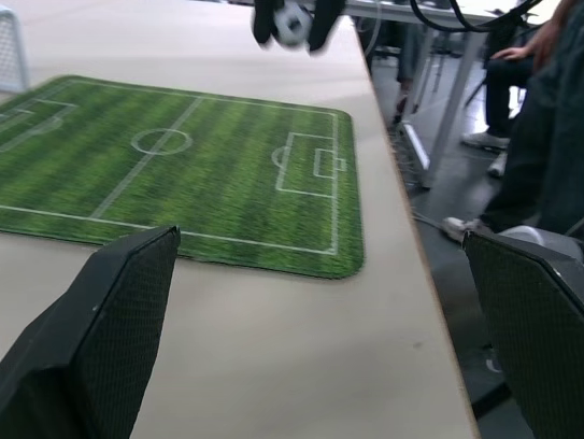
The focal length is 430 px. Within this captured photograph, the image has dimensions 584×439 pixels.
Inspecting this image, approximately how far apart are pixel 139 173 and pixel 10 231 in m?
0.066

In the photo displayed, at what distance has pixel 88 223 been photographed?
18.0 cm

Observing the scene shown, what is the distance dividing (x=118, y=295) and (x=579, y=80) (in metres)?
1.142

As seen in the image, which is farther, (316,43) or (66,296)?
(316,43)

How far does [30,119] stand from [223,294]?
19.3 cm

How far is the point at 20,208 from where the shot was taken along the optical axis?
0.602 ft

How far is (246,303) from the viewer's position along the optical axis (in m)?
0.154

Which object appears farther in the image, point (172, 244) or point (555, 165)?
point (555, 165)

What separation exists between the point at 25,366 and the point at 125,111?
0.858 feet

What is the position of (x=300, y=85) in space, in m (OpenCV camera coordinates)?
(0.008, -0.121, 0.381)

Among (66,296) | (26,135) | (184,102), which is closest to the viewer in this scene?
(66,296)

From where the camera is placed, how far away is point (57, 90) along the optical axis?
1.010 ft

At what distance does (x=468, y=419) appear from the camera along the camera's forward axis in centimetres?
12.5

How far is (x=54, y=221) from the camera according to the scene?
0.587 feet

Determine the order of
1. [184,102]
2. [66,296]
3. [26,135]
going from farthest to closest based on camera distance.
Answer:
[184,102], [26,135], [66,296]

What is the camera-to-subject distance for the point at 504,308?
86 mm

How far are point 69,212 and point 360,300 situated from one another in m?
0.130

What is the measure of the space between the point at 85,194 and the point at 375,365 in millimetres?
150

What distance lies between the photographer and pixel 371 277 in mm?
172

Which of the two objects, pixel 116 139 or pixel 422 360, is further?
pixel 116 139

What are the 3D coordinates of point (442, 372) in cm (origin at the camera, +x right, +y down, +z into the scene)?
(4.9, 5.0, 13.8)

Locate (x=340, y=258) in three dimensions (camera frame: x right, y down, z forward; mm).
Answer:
(20, 16, 177)

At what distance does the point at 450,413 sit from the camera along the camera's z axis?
12.6 cm
